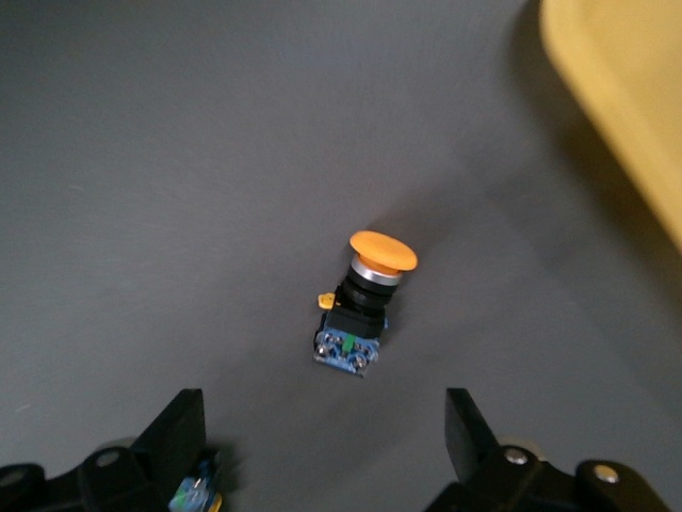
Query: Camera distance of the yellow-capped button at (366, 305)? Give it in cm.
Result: 22.4 centimetres
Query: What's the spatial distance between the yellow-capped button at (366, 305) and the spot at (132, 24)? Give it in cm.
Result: 19.1 centimetres
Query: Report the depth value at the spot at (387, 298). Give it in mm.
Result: 226 millimetres
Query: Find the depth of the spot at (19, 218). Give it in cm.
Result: 24.1 centimetres
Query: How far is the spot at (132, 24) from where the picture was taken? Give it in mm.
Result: 211 millimetres
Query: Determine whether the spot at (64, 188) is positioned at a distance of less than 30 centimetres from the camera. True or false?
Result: true
